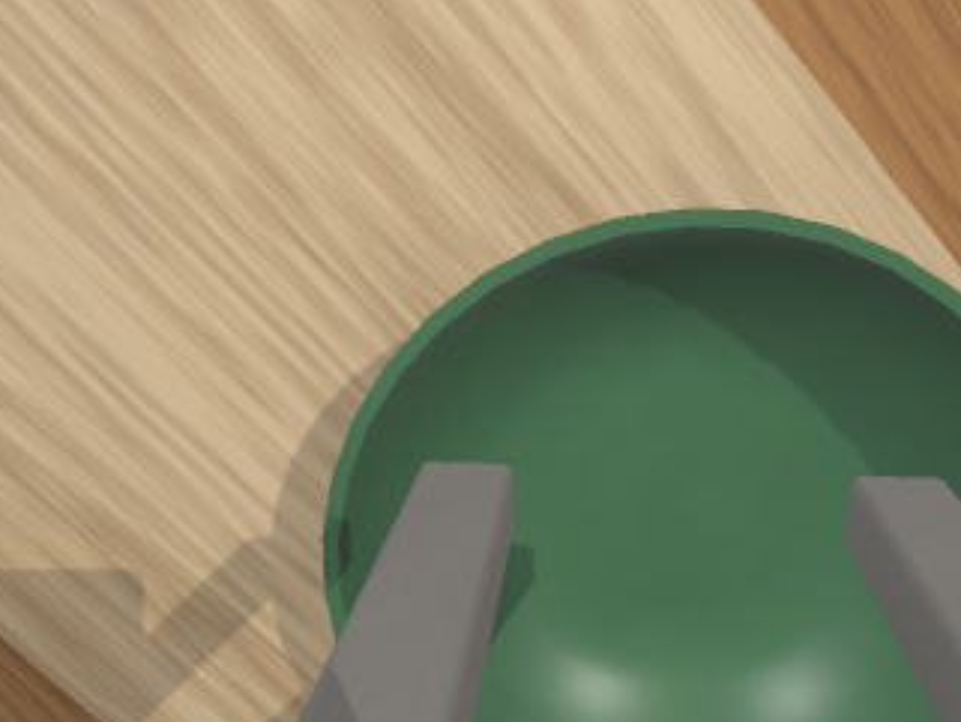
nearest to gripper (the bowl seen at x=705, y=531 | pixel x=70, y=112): The bowl seen at x=705, y=531
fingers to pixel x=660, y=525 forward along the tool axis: 3 in
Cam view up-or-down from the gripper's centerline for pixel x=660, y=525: Down
